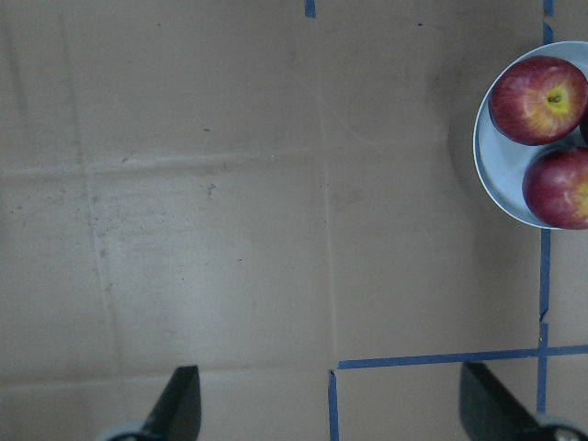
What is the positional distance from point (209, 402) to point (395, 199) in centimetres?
31.1

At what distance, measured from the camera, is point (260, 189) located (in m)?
0.451

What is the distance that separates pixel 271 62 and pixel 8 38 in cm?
26.8

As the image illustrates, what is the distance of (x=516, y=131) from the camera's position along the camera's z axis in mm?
386

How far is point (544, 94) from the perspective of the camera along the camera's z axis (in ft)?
1.196

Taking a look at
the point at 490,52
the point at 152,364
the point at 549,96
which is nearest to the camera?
the point at 549,96

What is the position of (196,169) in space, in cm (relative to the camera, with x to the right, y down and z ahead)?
(-10.4, -5.5, 44.8)

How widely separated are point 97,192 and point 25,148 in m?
0.087

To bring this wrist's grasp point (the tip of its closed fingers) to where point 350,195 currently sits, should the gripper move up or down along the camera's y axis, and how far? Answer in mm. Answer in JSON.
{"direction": "up", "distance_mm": 86}

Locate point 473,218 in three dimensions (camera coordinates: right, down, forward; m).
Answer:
(0.190, -0.004, 0.453)

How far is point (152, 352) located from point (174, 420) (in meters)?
0.396

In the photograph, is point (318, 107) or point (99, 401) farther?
point (99, 401)

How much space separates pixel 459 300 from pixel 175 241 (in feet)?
1.041

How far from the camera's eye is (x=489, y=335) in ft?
1.554

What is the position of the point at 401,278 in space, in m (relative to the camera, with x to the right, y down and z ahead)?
(0.116, 0.062, 0.465)

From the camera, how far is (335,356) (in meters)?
0.480

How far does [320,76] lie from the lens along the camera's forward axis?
1.419ft

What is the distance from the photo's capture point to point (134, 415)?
49.2cm

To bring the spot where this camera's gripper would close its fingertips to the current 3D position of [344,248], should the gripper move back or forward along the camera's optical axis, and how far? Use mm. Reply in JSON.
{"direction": "forward", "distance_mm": 300}

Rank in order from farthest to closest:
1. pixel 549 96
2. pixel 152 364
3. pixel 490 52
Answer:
pixel 152 364 > pixel 490 52 > pixel 549 96

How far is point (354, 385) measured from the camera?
1.590ft

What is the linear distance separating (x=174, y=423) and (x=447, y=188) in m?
0.395

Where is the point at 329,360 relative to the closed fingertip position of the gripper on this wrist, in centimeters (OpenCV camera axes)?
(2.6, 9.9, 32.0)

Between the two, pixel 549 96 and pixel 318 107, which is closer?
pixel 549 96

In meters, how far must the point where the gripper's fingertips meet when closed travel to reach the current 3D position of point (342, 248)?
0.304

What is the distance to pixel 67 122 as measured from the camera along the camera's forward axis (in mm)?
442

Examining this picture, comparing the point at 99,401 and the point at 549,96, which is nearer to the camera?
the point at 549,96
